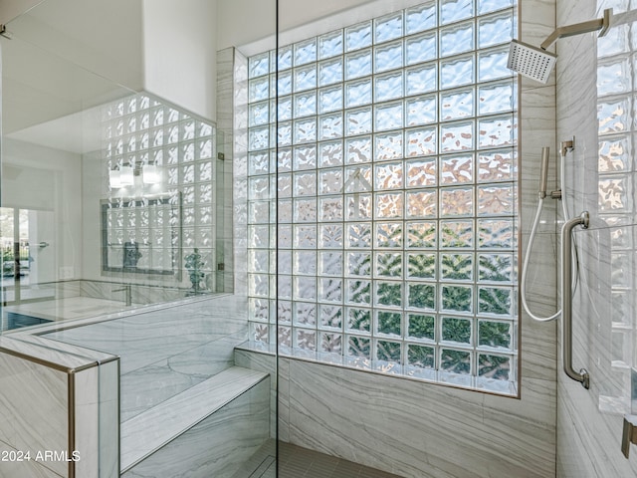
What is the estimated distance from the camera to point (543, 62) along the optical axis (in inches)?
41.2

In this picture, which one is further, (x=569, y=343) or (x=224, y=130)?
(x=224, y=130)

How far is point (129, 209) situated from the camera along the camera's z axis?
1.31m

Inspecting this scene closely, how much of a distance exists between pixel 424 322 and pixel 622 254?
1.08m

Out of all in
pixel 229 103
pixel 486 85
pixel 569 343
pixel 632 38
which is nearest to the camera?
pixel 632 38

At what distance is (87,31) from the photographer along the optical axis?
1.39 meters

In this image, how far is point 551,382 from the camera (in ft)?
4.30

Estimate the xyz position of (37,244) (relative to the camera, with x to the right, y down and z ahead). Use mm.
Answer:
(-1314, 26, 1427)

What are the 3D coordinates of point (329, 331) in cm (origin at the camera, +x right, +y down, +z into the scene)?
(7, 57, 188)

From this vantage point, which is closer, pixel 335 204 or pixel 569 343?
pixel 569 343

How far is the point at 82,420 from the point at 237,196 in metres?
0.82

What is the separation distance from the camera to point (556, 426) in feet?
4.22

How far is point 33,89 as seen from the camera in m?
1.48

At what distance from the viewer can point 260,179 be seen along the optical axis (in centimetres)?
116

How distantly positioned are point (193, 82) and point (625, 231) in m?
1.38

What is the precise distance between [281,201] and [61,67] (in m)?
1.25

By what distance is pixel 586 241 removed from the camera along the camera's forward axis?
37.3 inches

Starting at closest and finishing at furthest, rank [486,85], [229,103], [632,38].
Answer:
1. [632,38]
2. [229,103]
3. [486,85]

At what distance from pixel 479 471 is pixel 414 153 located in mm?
1573

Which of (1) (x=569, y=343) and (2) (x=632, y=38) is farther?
(1) (x=569, y=343)

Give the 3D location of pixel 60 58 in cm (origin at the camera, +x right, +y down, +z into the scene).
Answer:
(-122, -85, 144)

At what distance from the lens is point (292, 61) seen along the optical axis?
200 cm

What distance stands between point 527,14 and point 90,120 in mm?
2019
